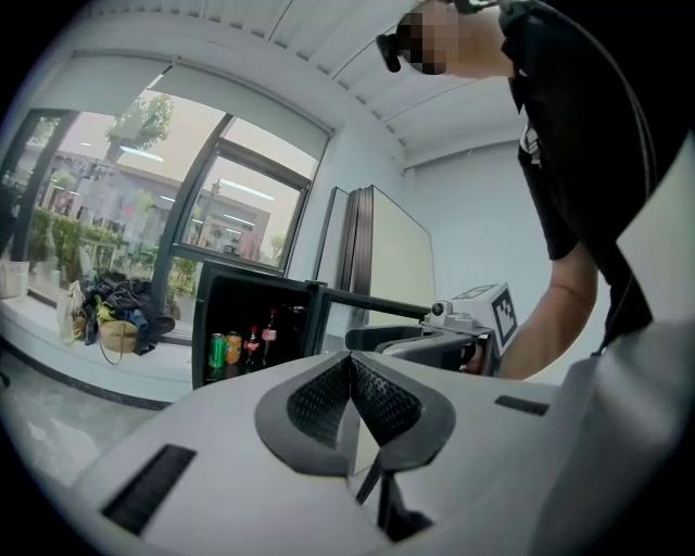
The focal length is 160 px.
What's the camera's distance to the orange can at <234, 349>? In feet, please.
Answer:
1.7
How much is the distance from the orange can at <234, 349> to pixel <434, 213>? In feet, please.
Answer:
6.2
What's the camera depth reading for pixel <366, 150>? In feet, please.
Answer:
4.6
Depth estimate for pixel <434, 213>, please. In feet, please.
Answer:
5.0
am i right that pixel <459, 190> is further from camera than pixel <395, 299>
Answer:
Yes
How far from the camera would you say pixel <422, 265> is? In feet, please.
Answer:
4.2
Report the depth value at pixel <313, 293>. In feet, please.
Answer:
1.8
